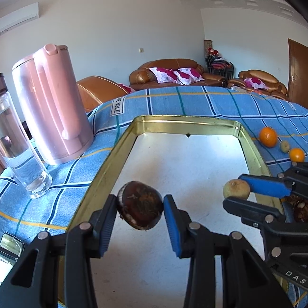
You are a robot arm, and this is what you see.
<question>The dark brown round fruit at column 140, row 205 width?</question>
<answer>That'd be about 4.0 centimeters.</answer>
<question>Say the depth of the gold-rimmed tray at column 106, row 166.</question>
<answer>17.2 centimeters, roughly.</answer>
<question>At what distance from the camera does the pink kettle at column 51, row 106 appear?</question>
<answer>Approximately 19.6 centimeters.</answer>
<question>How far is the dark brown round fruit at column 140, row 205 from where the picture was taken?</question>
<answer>Maybe 10.7 centimeters.</answer>
